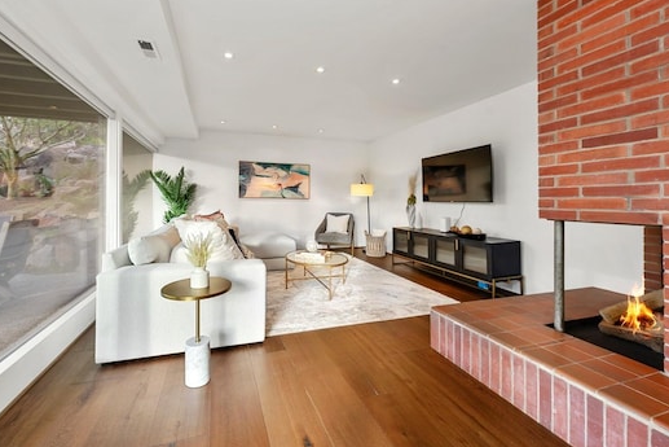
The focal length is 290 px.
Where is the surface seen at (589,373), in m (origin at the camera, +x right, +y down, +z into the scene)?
(1.10, 0.65, 1.48)

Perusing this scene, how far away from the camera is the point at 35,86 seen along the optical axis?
173 cm

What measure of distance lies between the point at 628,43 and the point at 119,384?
10.5ft

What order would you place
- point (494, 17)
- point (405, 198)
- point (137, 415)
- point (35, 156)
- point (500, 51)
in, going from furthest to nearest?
point (405, 198) → point (500, 51) → point (494, 17) → point (35, 156) → point (137, 415)

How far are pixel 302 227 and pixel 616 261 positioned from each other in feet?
14.9

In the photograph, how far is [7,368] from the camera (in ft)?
4.57

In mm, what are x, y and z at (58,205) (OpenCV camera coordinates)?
(-2125, -142, 2030)

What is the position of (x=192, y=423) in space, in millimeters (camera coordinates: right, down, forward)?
(-698, 951, 1412)

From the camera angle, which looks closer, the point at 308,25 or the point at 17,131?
the point at 17,131

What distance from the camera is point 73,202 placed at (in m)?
2.24

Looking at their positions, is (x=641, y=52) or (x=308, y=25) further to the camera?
(x=308, y=25)

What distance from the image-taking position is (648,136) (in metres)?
1.45

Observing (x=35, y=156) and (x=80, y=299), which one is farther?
(x=80, y=299)

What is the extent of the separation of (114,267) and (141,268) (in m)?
0.19

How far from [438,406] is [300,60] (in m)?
2.77

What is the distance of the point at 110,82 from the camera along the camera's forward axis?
2395 mm

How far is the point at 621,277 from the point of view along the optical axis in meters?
2.74

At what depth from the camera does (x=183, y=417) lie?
144 cm

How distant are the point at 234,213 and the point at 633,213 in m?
5.30

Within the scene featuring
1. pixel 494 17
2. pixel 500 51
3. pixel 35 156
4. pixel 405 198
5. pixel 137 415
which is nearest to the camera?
pixel 137 415

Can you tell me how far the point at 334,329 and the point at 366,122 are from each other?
3546 mm

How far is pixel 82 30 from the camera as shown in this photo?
1699 millimetres

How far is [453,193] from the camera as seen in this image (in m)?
4.20
